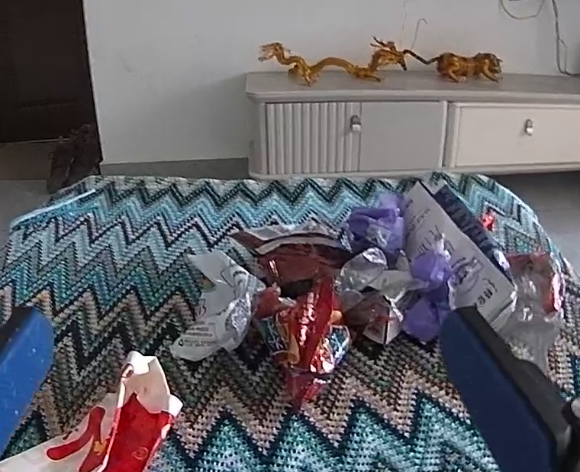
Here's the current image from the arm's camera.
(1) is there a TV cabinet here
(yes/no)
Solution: yes
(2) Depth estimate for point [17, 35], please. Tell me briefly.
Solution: Around 1.96 m.
